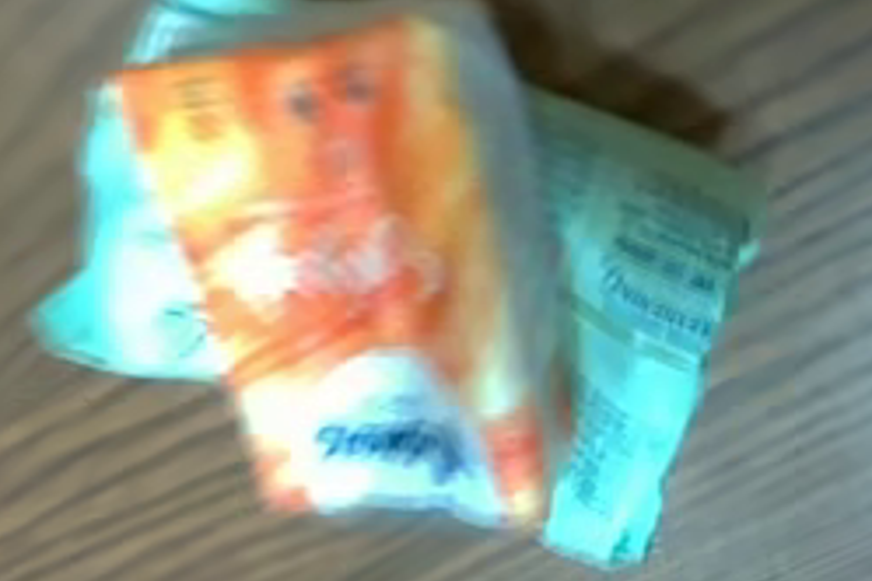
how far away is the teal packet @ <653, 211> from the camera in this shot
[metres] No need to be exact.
0.17
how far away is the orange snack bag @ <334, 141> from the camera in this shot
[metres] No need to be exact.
0.15
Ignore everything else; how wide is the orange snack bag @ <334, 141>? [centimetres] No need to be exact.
5
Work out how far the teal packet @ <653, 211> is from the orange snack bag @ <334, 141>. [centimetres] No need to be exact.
5
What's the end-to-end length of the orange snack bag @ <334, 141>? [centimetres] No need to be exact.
8
